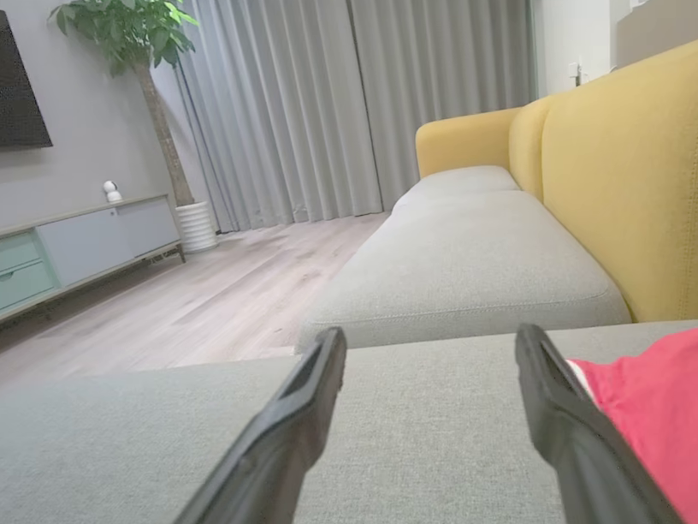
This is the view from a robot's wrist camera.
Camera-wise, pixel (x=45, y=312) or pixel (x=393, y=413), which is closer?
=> pixel (x=393, y=413)
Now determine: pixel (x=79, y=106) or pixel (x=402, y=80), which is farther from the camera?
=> pixel (x=402, y=80)
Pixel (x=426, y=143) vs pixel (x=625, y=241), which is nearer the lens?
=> pixel (x=625, y=241)
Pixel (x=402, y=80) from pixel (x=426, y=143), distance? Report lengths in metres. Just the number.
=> 1.04
